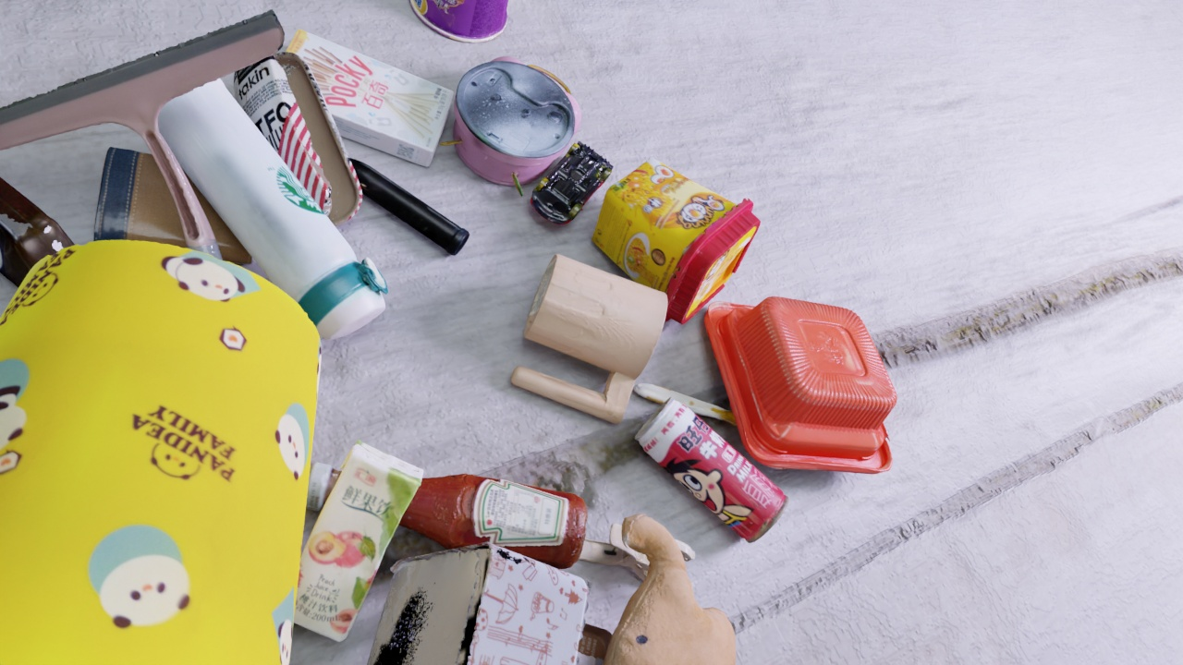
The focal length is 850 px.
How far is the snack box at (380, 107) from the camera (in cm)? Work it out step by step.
Edges: (285, 49), (448, 115)
Physical size ≈ 16.5 cm
Size in the image = √((448 - 285)² + (115 - 49)²) = 176 px
Depth = focal length · physical size / size in the image = 850 · 16.5 / 176 = 79.7 cm
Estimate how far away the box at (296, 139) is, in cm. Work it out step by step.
Edges: (254, 63), (354, 215)
Physical size ≈ 15.6 cm
Size in the image = √((354 - 254)² + (215 - 63)²) = 182 px
Depth = focal length · physical size / size in the image = 850 · 15.6 / 182 = 72.9 cm
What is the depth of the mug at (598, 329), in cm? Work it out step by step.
Edges: (613, 274), (564, 405)
Physical size ≈ 12.2 cm
Size in the image = √((613 - 564)² + (405 - 274)²) = 140 px
Depth = focal length · physical size / size in the image = 850 · 12.2 / 140 = 74.1 cm
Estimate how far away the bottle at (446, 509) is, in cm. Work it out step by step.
Edges: (309, 485), (586, 534)
Physical size ≈ 20.9 cm
Size in the image = √((586 - 309)² + (534 - 485)²) = 281 px
Depth = focal length · physical size / size in the image = 850 · 20.9 / 281 = 63.2 cm
